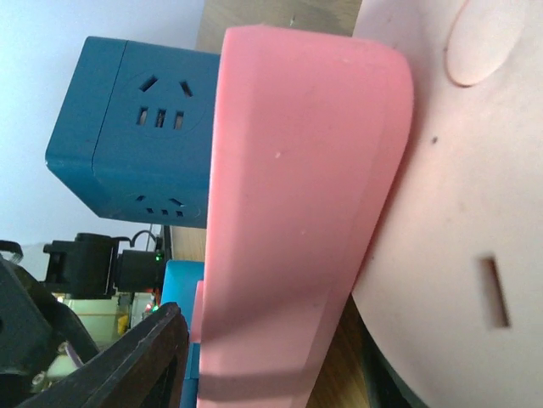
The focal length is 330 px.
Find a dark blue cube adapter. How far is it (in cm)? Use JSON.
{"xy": [129, 148], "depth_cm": 11.0}
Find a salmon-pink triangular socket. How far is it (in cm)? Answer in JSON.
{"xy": [314, 110], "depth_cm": 4.9}
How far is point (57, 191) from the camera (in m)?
0.706
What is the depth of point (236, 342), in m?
0.075
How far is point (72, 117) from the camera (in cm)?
11.1
